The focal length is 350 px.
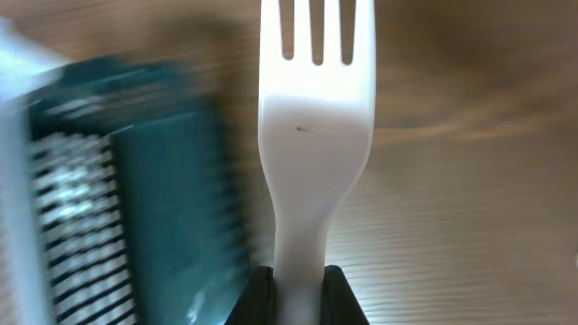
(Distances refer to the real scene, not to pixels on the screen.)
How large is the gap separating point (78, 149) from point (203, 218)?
0.10 metres

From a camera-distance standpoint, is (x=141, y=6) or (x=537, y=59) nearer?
(x=537, y=59)

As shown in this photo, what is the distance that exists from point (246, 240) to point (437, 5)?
23.4cm

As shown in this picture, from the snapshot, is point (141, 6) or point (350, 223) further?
point (141, 6)

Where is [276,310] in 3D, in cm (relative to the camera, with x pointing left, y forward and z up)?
(0.3, 8.9, -3.8)

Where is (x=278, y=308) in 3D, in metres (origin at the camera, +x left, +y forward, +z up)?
(0.003, 0.090, -0.038)

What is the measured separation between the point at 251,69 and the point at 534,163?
225 millimetres

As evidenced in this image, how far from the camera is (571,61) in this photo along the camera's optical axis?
9.51 inches

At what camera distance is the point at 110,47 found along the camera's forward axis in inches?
12.21

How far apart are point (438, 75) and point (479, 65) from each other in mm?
29

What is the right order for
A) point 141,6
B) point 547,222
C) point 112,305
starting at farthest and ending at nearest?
point 141,6 → point 112,305 → point 547,222

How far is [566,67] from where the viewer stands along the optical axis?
24.2 cm

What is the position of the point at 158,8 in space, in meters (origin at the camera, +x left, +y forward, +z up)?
(0.112, 0.301, 0.133)

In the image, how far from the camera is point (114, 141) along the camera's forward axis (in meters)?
0.29

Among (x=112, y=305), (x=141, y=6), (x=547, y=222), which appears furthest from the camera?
(x=141, y=6)

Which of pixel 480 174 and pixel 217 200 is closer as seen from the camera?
pixel 480 174

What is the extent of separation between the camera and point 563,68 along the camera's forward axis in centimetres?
24.2

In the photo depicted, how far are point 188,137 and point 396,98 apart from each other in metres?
0.17

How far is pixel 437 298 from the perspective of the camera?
259 mm

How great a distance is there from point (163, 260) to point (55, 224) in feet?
0.29

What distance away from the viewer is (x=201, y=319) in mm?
286

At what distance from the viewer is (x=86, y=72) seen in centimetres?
21.9

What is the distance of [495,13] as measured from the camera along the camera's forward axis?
25.1cm
